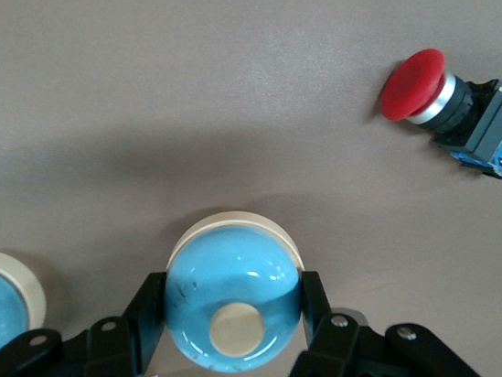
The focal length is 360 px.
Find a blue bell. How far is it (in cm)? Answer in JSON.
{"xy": [227, 263], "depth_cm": 13.1}
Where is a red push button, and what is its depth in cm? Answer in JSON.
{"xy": [459, 116], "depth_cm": 16.1}
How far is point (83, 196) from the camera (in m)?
0.184
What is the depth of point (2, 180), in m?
0.180
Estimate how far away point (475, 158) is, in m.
0.170
